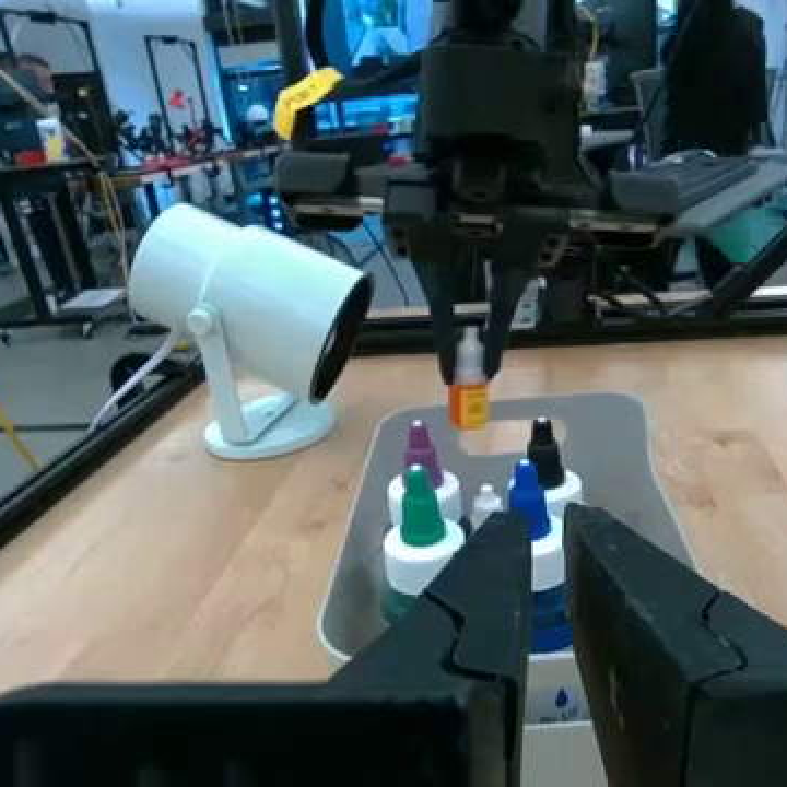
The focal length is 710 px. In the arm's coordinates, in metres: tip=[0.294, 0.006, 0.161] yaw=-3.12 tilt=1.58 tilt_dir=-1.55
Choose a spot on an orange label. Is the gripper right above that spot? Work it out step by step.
Orange label: at (464, 394)
Going straight down, the gripper lands: below the picture
Error right in the picture: about -0.019 m
Error up in the picture: about 0.211 m
Picture right, in the arm's axes = (cos(yaw), sin(yaw)) = (cos(-3.12), sin(-3.12)) = (-1.000, -0.022)
Picture up, in the arm's axes = (-sin(yaw), cos(yaw)) = (0.022, -1.000)
Move = error right * picture right + error up * picture up = -0.019 * (-1.000, -0.022) + 0.211 * (0.022, -1.000) = (0.024, -0.211) m
Goal = tip + move = (0.294, 0.006) + (0.024, -0.211) = (0.318, -0.205) m
Length of the move = sqrt(0.024^2 + (-0.211)^2) = 0.212 m
Lined up (within 0.02 m)? 0.212 >= 0.02, so no
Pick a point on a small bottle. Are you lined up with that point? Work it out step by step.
Small bottle: at (420, 543)
Going straight down, the gripper lands: below the picture
Error right in the picture: about -0.034 m
Error up in the picture: about 0.109 m
Picture right, in the arm's axes = (cos(yaw), sin(yaw)) = (cos(-3.12), sin(-3.12)) = (-1.000, -0.022)
Picture up, in the arm's axes = (-sin(yaw), cos(yaw)) = (0.022, -1.000)
Move = error right * picture right + error up * picture up = -0.034 * (-1.000, -0.022) + 0.109 * (0.022, -1.000) = (0.036, -0.108) m
Goal = tip + move = (0.294, 0.006) + (0.036, -0.108) = (0.330, -0.102) m
Length of the move = sqrt(0.036^2 + (-0.108)^2) = 0.114 m
Lined up (within 0.02 m)? 0.114 >= 0.02, so no
